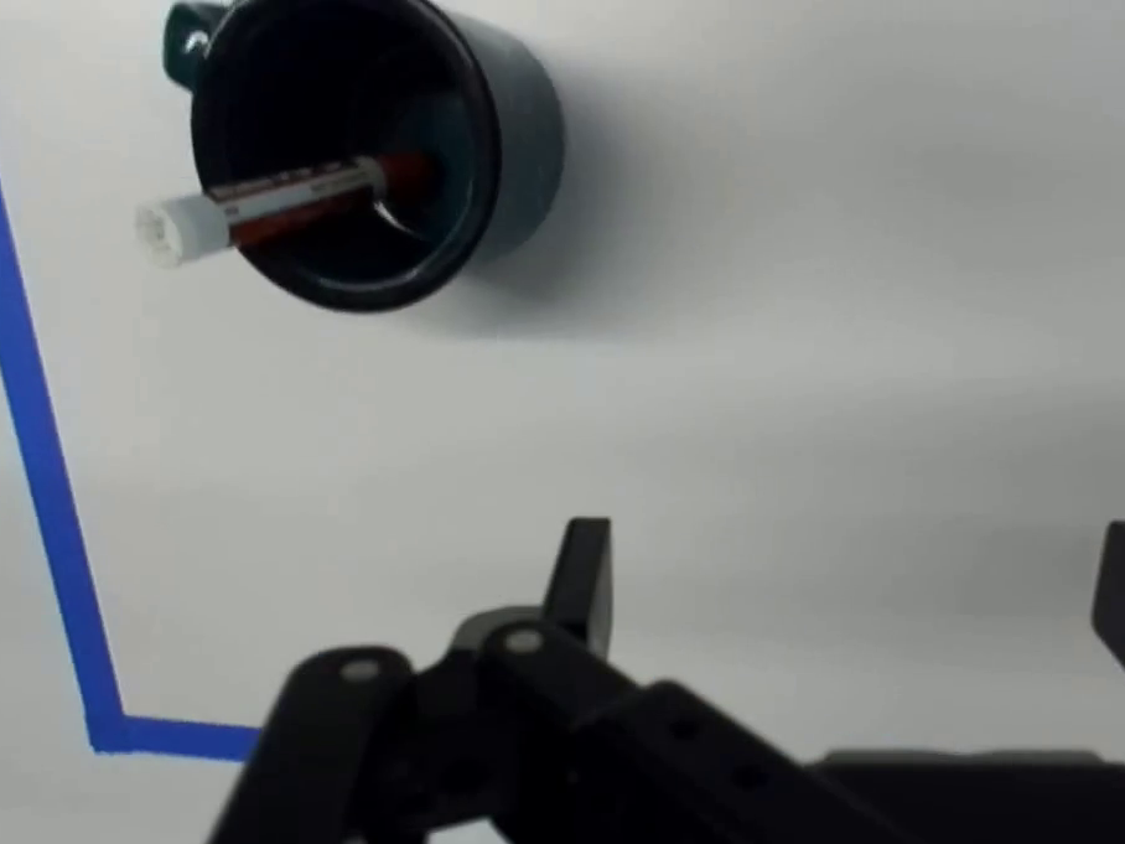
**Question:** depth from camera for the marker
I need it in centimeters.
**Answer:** 26.8 cm.

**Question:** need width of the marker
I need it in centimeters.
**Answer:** 1.8 cm.

